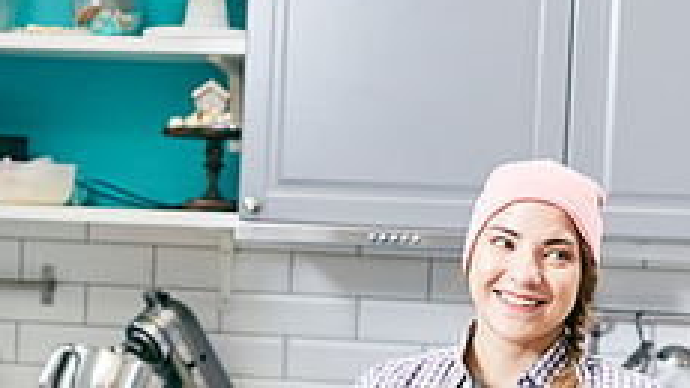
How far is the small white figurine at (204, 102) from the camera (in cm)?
328.7
